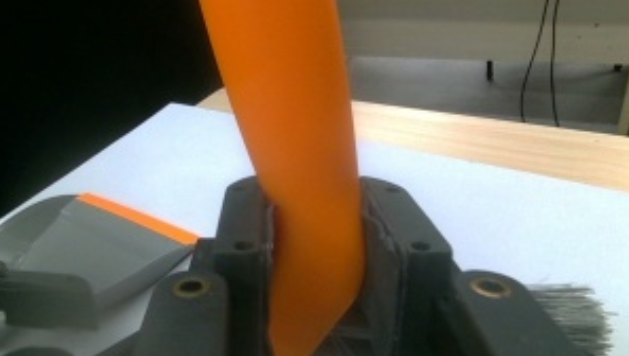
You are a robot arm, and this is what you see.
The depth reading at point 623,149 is 16 in.
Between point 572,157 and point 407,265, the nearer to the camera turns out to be point 407,265.
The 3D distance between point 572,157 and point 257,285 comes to 16 in.
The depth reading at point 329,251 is 4 in.
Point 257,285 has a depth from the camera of 3 in.
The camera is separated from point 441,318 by 3 in.
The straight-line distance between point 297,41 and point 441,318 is 2 in.
